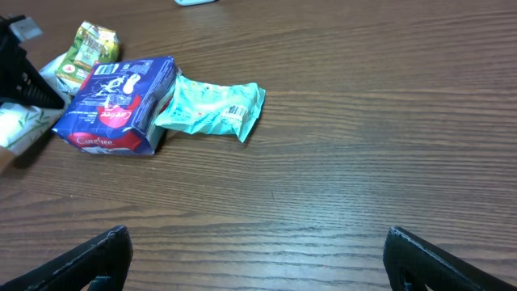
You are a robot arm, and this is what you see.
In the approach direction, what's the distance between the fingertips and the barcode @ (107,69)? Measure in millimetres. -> approx. 284 mm
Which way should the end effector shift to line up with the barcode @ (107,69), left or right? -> left
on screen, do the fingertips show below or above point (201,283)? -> above
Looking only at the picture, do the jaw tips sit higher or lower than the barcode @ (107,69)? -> lower
